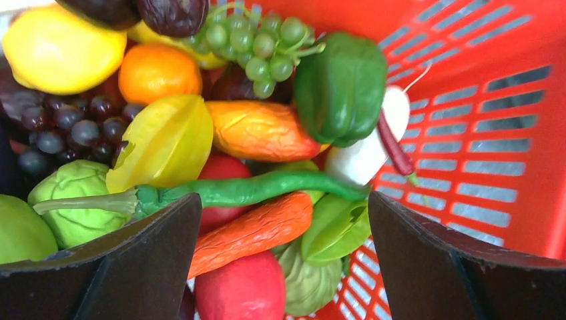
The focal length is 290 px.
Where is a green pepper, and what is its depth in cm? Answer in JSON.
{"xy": [340, 75], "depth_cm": 21.5}
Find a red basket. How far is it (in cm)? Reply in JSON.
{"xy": [486, 133], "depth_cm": 20.5}
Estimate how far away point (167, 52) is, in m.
0.254
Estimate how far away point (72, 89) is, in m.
0.230
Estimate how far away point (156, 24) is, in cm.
20.1
